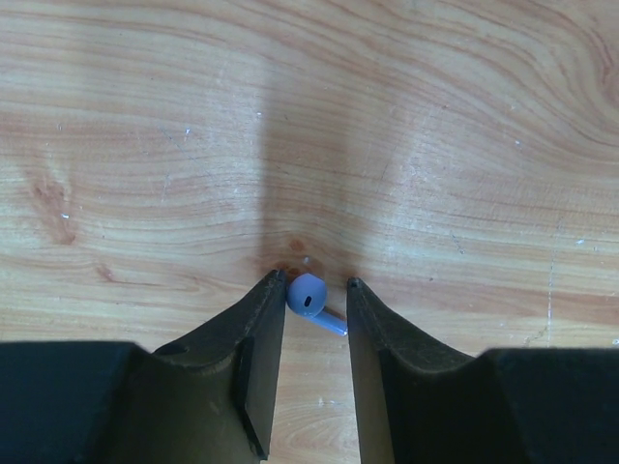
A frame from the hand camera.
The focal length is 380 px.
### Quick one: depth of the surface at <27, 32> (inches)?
4.6

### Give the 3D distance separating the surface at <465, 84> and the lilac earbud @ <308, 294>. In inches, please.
3.6

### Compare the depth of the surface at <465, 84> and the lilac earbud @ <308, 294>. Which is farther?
lilac earbud @ <308, 294>

